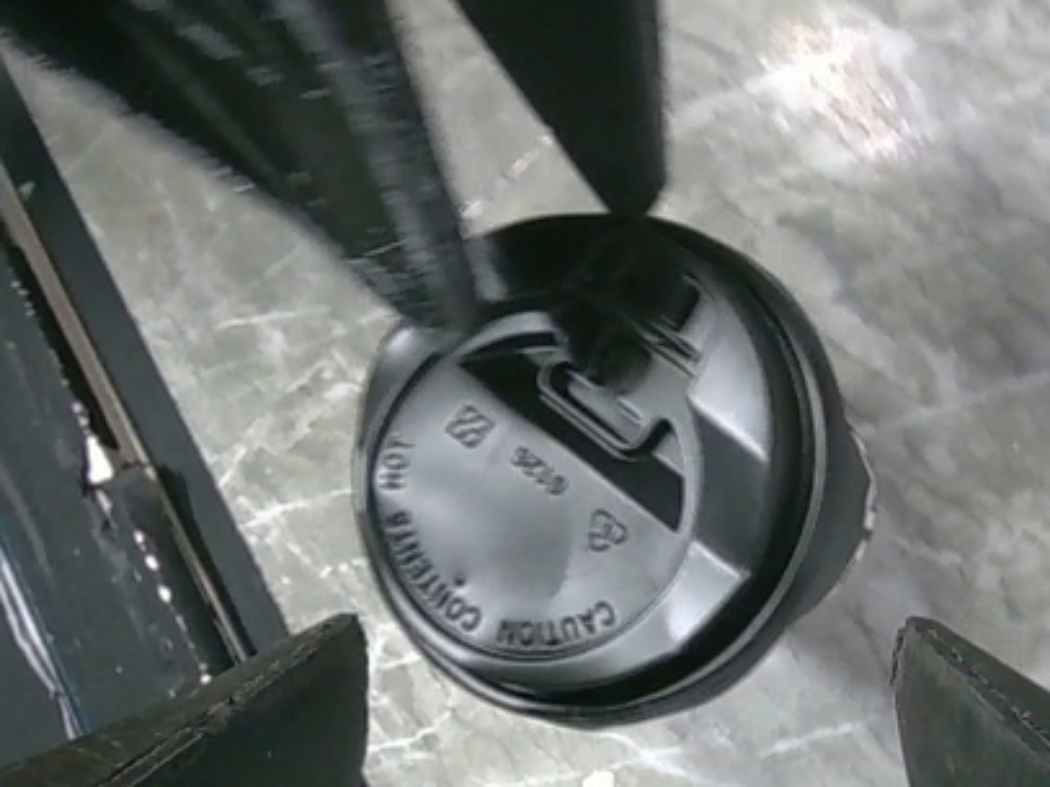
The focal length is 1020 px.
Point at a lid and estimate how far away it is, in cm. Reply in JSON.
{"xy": [586, 494], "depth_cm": 16.0}
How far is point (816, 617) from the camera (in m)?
0.274
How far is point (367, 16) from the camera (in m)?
0.111
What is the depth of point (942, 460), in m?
0.263
